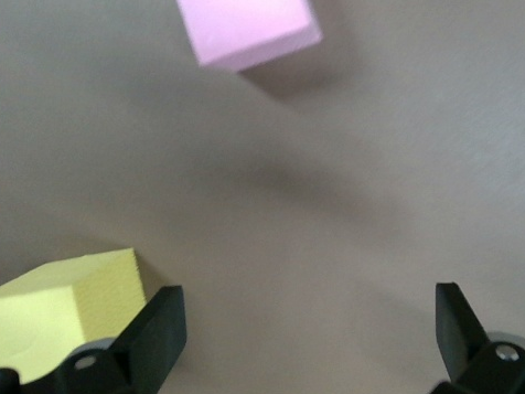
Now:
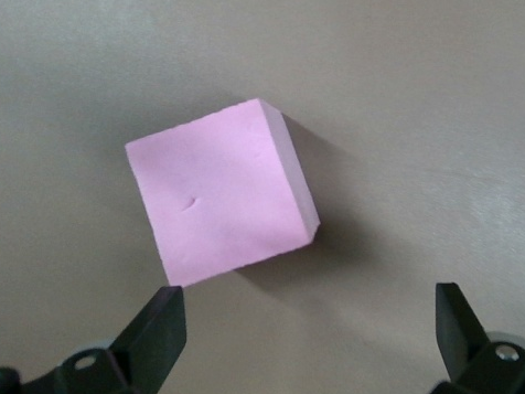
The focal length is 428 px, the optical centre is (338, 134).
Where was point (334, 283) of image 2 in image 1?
[334, 92]
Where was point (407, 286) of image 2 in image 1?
[396, 96]
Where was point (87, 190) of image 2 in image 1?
[128, 14]
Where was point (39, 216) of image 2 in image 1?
[89, 37]
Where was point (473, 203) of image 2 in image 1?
[457, 26]
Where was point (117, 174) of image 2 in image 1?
[152, 1]
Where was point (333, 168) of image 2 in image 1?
out of view
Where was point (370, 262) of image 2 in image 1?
[365, 75]
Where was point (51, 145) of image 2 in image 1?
out of view
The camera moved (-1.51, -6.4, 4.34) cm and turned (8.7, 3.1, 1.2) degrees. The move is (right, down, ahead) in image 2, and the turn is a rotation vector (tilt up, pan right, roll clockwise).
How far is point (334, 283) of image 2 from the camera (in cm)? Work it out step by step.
In image 1: (334, 92)
Lens distortion: small
Without the rotation = (334, 92) rotated by (-8.7, -3.1, -1.2) degrees = (311, 157)
Shift in y = 157 − 283 = -126 px
Pixels from centre = 157 − 134 = 23 px
Depth = (focal length × move down − pixels from centre × move ahead) / shift = (428 × (-6.4) − 23 × 4.34) / (-126) = (-2739.2 − 99.82) / (-126) = -2839.02 / (-126) = 22.5 cm
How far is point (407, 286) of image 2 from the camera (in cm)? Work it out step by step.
In image 1: (396, 96)
Lens distortion: small
Without the rotation = (396, 96) rotated by (-8.7, -3.1, -1.2) degrees = (372, 160)
Shift in y = 160 − 286 = -126 px
Pixels from centre = 160 − 134 = 26 px
Depth = (focal length × move down − pixels from centre × move ahead) / shift = (428 × (-6.4) − 26 × 4.34) / (-126) = (-2739.2 − 112.84) / (-126) = -2852.04 / (-126) = 22.6 cm
